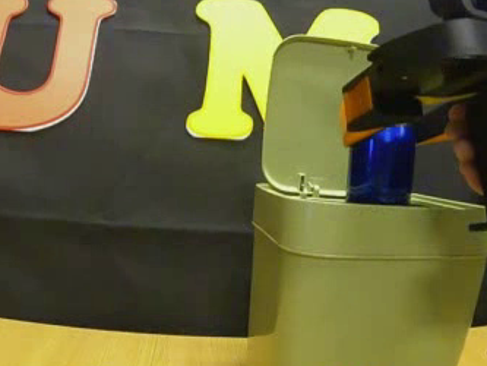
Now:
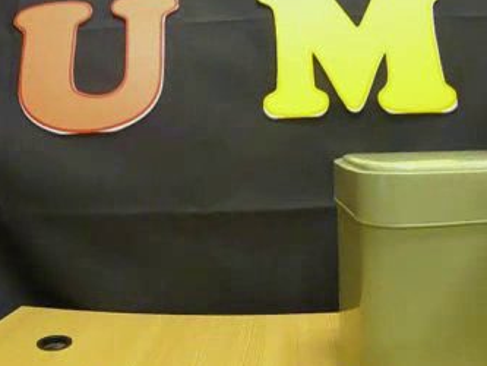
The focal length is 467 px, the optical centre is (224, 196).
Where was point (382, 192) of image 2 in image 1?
[308, 220]
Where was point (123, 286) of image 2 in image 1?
[20, 293]
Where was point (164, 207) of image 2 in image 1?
[70, 215]
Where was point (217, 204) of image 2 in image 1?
[124, 217]
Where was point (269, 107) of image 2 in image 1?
[192, 125]
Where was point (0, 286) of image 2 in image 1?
out of view
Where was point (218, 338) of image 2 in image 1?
[116, 356]
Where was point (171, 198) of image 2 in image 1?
[79, 207]
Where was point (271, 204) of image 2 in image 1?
[179, 222]
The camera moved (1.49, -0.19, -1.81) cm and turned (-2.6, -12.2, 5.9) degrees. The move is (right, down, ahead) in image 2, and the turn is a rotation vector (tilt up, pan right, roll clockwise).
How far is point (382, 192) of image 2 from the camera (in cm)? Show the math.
In image 1: (308, 220)
Lens distortion: too large to triangulate
Depth ≈ 35.3 cm
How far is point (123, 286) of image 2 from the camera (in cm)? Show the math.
In image 1: (20, 293)
Lens distortion: too large to triangulate
Depth ≈ 82.6 cm
